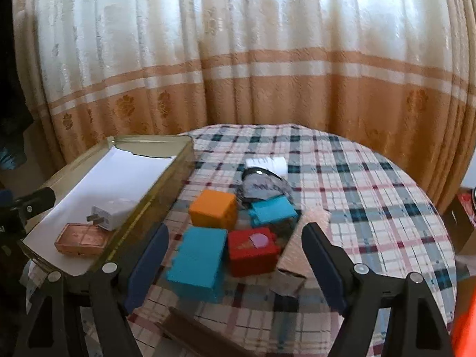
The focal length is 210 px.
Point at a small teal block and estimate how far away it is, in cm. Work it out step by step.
Pixel: (271, 212)
Endpoints: (249, 216), (293, 205)
Size in the image = √((293 - 249)² + (216 - 205)²) = 45 px
Actual size ≈ 4.6 cm
Distance from the camera = focal length × actual size / size in the image = 210 × 4.6 / 45 = 21.5 cm
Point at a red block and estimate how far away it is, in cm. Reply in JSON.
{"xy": [252, 251], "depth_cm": 16.7}
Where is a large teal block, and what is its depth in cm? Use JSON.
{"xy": [197, 262], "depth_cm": 16.2}
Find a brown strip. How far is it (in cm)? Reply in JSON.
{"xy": [211, 341], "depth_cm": 11.2}
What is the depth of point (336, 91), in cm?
47.1
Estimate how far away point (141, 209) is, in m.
0.20
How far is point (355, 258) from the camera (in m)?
0.17
